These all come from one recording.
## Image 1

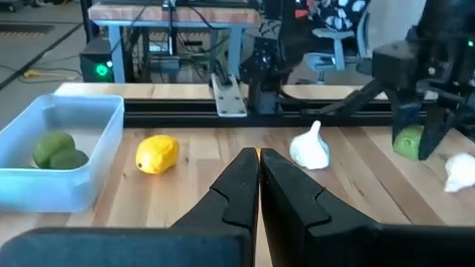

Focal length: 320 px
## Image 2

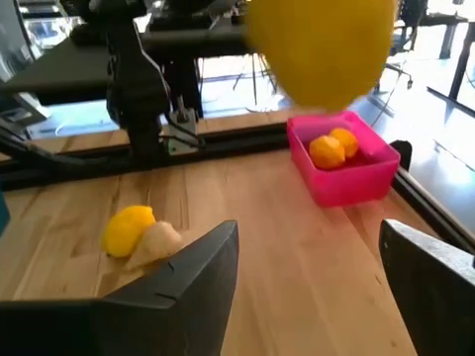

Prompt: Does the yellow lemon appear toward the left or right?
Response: Left

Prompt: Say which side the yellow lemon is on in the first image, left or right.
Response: Left

